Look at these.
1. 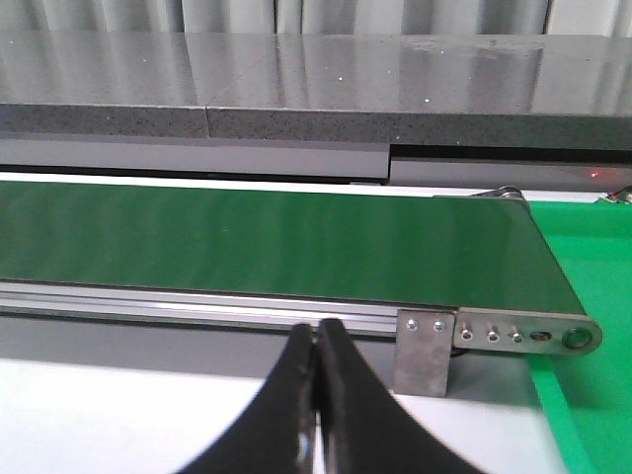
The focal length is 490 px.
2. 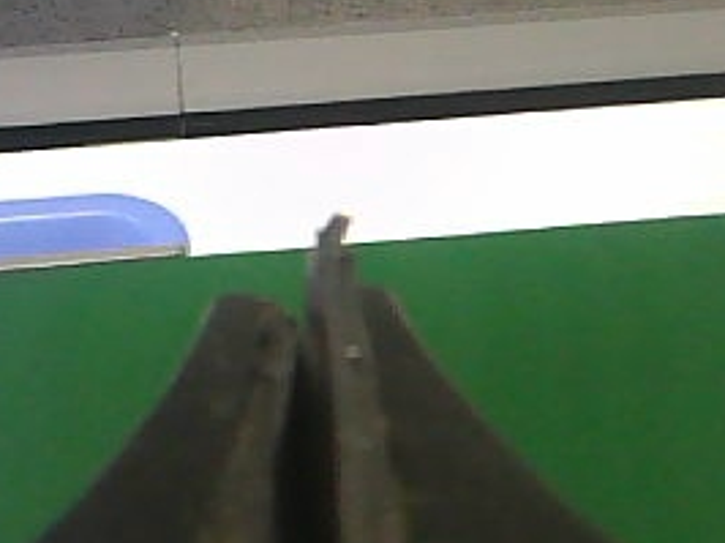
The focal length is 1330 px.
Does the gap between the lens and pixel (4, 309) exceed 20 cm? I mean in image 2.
Yes
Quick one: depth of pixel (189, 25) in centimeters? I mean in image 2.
Looking through the camera, pixel (189, 25) is about 57.9 cm away.
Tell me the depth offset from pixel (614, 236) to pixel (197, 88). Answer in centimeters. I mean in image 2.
Measured from the camera, pixel (197, 88) sits behind pixel (614, 236) by 15.7 cm.
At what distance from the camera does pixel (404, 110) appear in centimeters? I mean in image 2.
Along the camera's viewing axis, pixel (404, 110) is 62.7 cm out.
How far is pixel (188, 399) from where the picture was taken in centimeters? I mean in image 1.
Pixel (188, 399) is at a depth of 32.0 cm.
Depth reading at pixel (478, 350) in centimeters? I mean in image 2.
The distance from the camera to pixel (478, 350) is 40.8 cm.
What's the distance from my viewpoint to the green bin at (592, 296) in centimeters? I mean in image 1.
Along the camera's viewing axis, the green bin at (592, 296) is 40.3 cm out.
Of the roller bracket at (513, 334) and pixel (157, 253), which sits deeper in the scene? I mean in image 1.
Comparing the roller bracket at (513, 334) with pixel (157, 253), the object at greater depth is pixel (157, 253).
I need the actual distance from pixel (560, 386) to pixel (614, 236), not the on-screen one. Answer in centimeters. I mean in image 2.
The straight-line distance between pixel (560, 386) and pixel (614, 236) is 7.2 cm.
